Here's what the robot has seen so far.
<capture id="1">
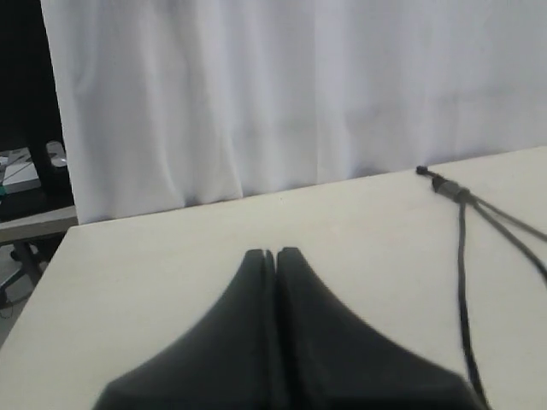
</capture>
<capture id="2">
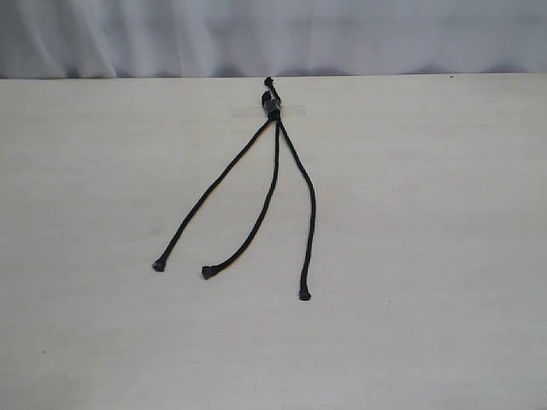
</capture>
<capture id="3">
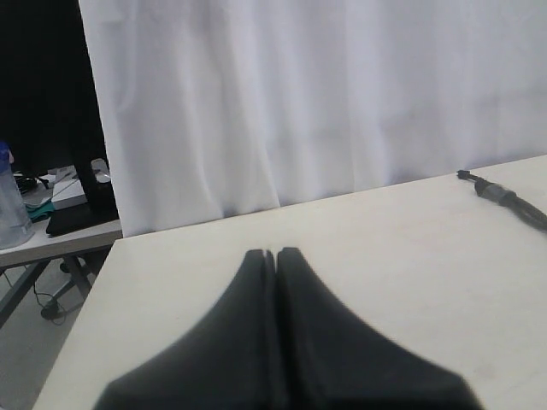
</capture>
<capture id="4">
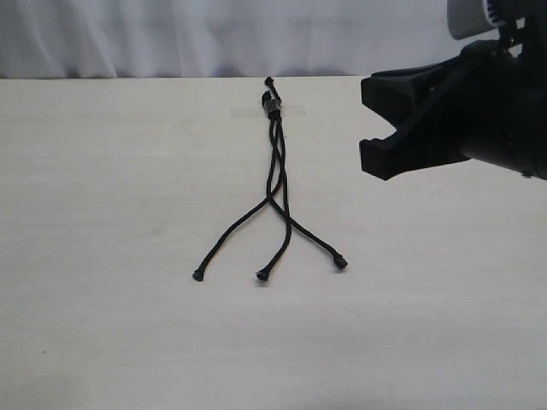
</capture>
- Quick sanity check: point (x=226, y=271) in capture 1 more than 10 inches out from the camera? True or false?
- True.
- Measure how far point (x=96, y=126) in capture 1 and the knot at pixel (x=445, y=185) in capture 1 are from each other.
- Roughly 21.6 inches.
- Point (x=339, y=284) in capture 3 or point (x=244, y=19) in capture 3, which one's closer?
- Point (x=339, y=284) in capture 3 is the nearer one.
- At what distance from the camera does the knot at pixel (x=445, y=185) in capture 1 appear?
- 26.1 inches, roughly.
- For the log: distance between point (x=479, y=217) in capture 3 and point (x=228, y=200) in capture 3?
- About 15.2 inches.
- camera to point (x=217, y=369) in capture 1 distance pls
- Roughly 2.4 inches from the viewpoint.
